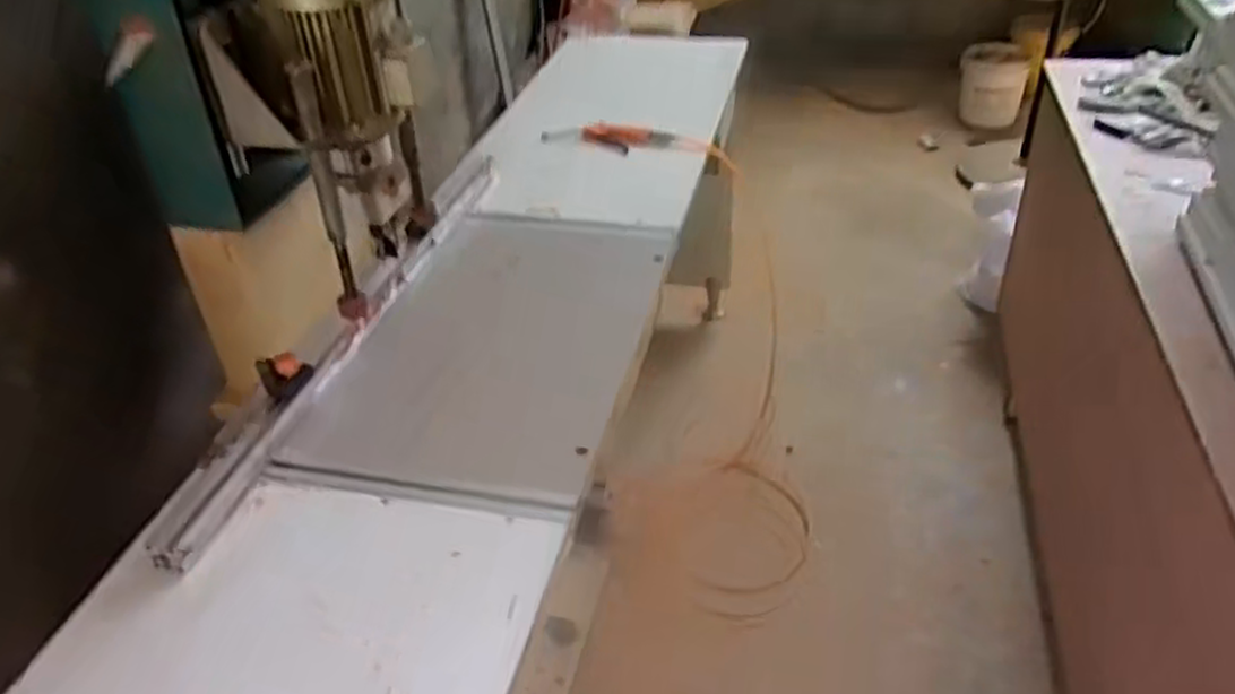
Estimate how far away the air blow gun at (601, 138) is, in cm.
173.3
